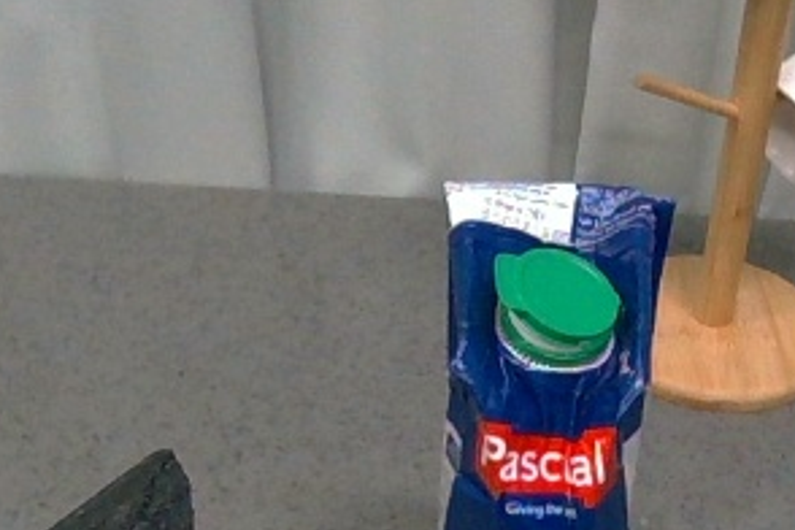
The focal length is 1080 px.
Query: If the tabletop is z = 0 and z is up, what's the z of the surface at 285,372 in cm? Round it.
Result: About 0 cm.
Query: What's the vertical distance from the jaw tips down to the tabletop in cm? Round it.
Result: About 28 cm.
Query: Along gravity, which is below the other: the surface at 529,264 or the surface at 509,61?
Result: The surface at 509,61.
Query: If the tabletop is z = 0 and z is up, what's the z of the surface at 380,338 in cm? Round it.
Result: About 0 cm.
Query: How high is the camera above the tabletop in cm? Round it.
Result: About 35 cm.
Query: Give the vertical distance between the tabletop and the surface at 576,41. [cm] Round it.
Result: About 11 cm.
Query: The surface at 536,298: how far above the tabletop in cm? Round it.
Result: About 20 cm.
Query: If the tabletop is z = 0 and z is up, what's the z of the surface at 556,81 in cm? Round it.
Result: About 9 cm.
